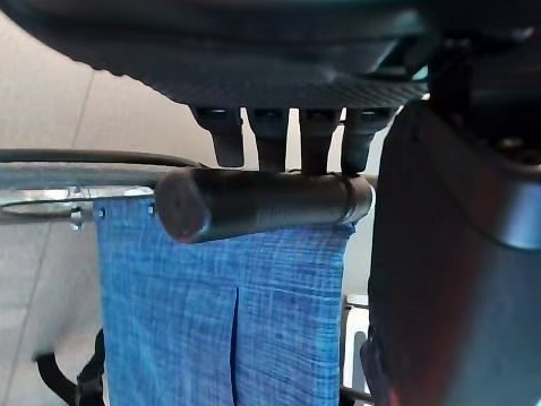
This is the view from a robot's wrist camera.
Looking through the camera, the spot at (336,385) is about 0.238 m away.
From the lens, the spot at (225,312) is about 0.306 m away.
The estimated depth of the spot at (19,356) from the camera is 0.713 m.
